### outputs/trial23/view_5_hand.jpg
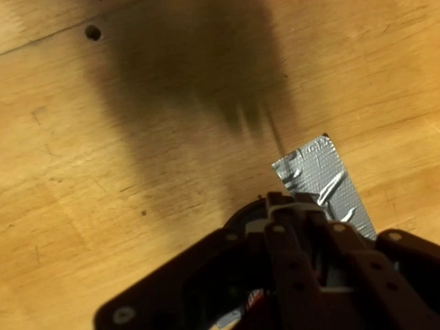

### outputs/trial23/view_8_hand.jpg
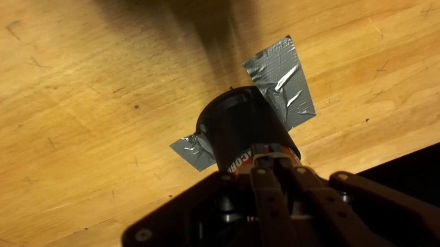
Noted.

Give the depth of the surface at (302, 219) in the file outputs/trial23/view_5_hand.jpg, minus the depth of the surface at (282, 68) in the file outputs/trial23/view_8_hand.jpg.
-10.6 cm
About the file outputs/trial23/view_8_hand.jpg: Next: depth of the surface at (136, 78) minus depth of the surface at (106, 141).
-4.5 cm
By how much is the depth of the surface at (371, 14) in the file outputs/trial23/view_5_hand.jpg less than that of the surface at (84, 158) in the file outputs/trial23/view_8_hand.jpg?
4.9 cm
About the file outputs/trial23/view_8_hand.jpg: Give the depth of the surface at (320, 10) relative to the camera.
21.0 cm
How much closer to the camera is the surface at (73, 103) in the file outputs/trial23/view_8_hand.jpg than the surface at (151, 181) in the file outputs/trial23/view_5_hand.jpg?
3.6 cm
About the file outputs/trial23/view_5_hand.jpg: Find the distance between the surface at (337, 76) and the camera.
23.6 cm
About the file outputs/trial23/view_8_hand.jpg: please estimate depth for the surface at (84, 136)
24.8 cm
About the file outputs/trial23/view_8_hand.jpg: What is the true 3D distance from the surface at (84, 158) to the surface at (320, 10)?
27.1 cm
